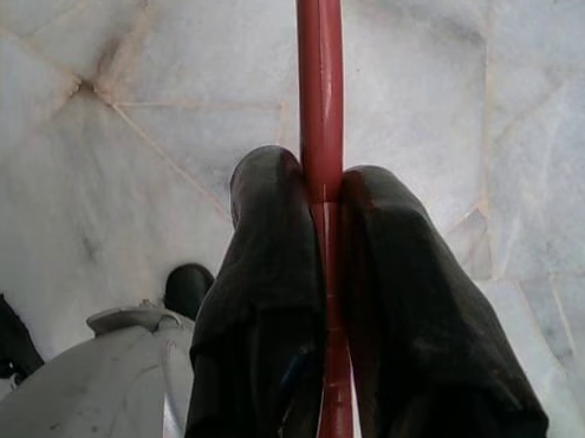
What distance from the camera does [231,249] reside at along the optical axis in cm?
7.1

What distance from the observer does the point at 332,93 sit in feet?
0.286

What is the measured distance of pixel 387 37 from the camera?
65.4 cm

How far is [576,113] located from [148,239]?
2.048 ft

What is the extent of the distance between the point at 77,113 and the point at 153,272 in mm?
230

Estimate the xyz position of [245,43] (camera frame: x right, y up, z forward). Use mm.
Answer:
(-63, 236, 627)

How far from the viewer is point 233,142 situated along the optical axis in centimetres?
62.9

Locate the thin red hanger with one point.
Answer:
[318,61]

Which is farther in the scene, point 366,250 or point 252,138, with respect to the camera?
point 252,138

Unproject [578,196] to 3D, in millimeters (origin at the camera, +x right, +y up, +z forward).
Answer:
(407, 33, 706)

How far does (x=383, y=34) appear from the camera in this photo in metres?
0.653

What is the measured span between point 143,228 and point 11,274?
0.595 ft

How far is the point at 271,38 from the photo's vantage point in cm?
63.1

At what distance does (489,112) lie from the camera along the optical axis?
0.680m

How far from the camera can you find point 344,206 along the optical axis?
86 mm

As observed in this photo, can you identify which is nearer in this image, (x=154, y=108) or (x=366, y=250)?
(x=366, y=250)

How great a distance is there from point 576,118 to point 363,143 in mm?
314

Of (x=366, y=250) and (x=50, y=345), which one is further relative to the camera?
(x=50, y=345)
